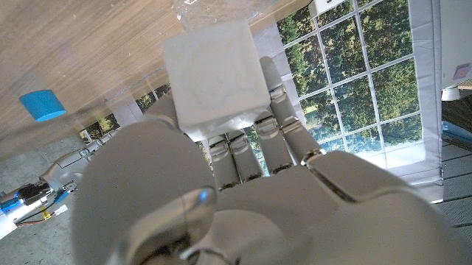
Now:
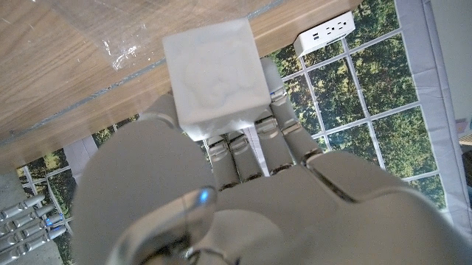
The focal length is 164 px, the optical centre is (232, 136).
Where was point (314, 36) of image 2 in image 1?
[327, 0]
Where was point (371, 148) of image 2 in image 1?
[368, 96]
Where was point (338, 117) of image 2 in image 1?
[343, 71]
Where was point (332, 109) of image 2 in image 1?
[339, 65]
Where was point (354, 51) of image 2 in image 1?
[362, 9]
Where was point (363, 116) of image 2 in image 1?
[364, 69]
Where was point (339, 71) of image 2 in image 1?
[348, 29]
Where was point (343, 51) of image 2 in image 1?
[352, 9]
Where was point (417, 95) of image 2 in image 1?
[412, 47]
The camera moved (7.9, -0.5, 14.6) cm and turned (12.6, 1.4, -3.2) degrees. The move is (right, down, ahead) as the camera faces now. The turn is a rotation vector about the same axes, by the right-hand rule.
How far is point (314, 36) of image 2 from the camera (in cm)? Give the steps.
In image 1: (327, 0)
Lens distortion: small, but non-square pixels can throw off triangulation
Depth ≈ 44.5 cm
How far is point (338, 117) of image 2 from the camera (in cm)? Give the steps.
In image 1: (343, 71)
Lens distortion: small, but non-square pixels can throw off triangulation
Depth ≈ 52.2 cm
